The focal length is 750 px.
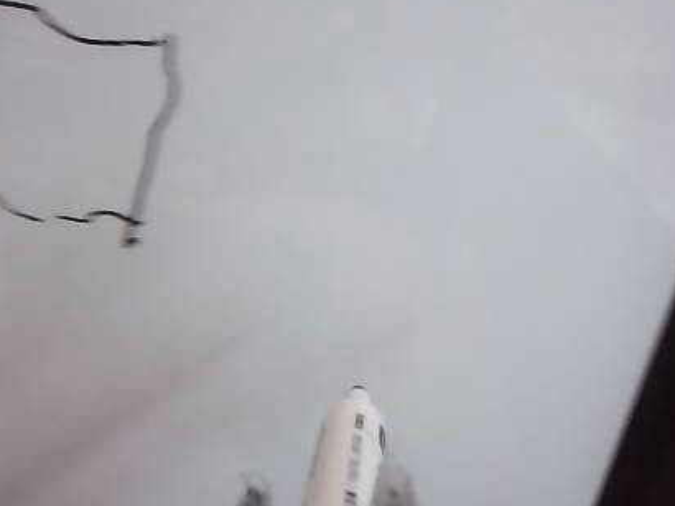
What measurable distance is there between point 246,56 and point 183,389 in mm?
158

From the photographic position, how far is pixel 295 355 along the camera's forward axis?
34.6 cm

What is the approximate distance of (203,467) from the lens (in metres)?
0.374

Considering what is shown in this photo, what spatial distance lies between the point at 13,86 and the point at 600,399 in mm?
288

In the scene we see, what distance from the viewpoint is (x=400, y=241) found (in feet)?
1.048

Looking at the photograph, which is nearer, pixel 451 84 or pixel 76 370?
pixel 451 84

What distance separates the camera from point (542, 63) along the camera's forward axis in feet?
0.935

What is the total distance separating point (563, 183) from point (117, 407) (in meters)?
0.232

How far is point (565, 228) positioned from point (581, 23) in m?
0.083

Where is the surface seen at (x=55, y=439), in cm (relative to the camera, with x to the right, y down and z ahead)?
(-13.7, 9.0, 38.2)

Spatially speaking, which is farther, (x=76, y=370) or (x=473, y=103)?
(x=76, y=370)

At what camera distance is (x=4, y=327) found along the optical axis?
366 millimetres

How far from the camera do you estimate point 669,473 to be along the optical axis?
0.325m

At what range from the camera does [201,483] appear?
0.378 m

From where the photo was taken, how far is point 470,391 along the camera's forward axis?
33.9 cm

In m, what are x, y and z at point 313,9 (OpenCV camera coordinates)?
(-0.009, -0.096, 0.293)

